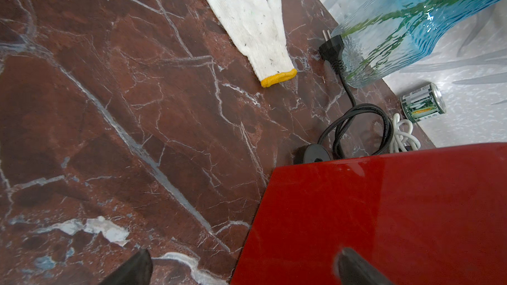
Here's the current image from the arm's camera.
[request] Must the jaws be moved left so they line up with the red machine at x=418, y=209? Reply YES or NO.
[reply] NO.
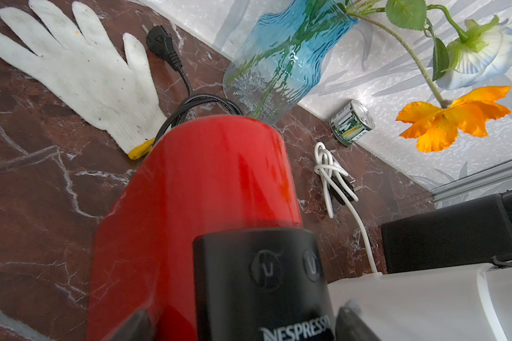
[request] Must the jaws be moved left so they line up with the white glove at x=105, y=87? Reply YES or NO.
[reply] YES.
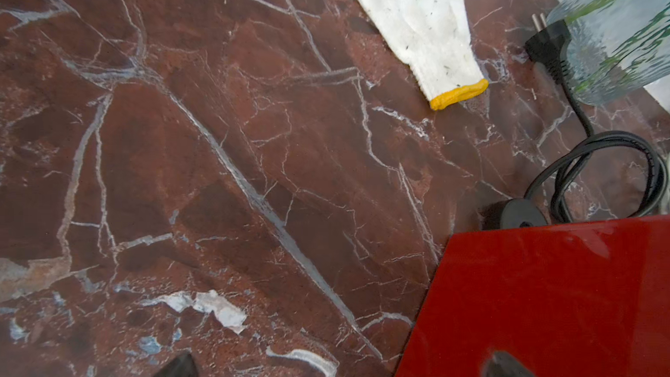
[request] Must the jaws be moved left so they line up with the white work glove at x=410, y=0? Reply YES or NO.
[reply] NO.
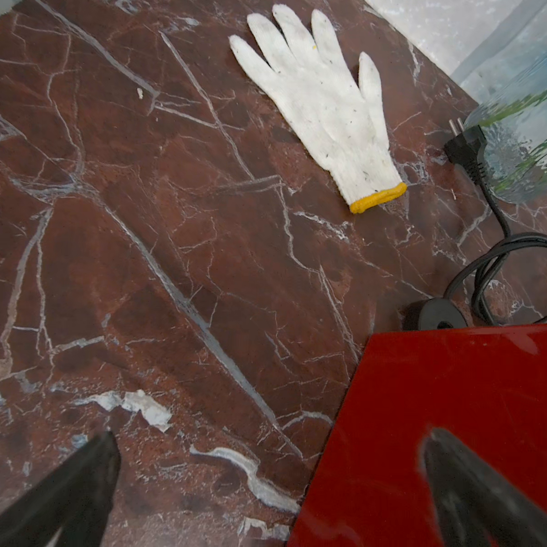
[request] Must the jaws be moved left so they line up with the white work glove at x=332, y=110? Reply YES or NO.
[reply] NO.
